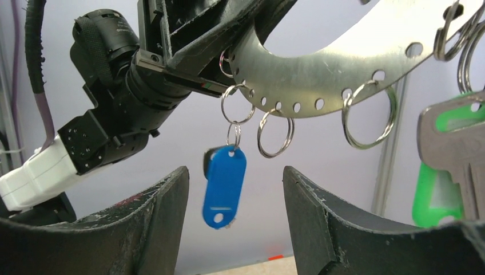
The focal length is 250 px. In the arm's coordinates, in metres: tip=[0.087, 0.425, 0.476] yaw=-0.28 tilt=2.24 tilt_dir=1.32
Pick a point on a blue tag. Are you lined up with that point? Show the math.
Blue tag: pixel (226, 173)
Where the gripper would land if lowered vertically: (236, 173)
Offset right in the image ≈ -0.005 m
Offset up in the image ≈ -0.008 m
Image right, in the arm's axes = (cos(yaw), sin(yaw)) = (cos(-0.28), sin(-0.28)) = (0.961, -0.276)
Image up, in the arm's axes = (-sin(yaw), cos(yaw)) = (0.276, 0.961)
Move = offset right × image right + offset up × image up = -0.005 × (0.961, -0.276) + (-0.008) × (0.276, 0.961) = (-0.007, -0.006) m
Goal = tip + move = (0.087, 0.425) + (-0.007, -0.006) = (0.080, 0.419) m
Length of the move = √((-0.007)² + (-0.006)²) = 0.009 m
Lined up (within 0.02 m)? 0.009 < 0.02, so yes
